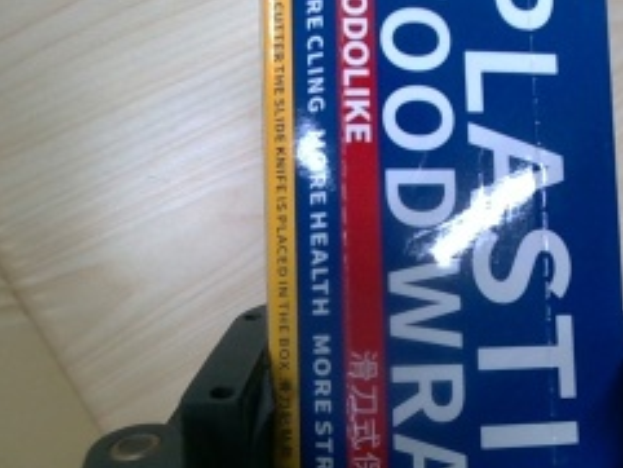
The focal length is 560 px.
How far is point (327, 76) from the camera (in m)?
0.083
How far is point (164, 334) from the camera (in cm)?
28.0
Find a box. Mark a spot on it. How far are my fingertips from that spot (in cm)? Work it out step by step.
Where the fingertips would meet: pixel (428, 340), depth: about 11.2 cm
Box: pixel (443, 249), depth: about 8.3 cm
Ahead = object depth - fingertip depth = 8.3 - 11.2 = -2.9 cm
Right of the fingertips: about -0.1 cm
Down from the fingertips: about -1.5 cm
Total distance = sqrt(ahead^2 + right^2 + down^2) = sqrt((-2.9)^2 + (-0.1)^2 + (-1.5)^2) = 3.3 cm
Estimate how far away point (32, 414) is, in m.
0.217
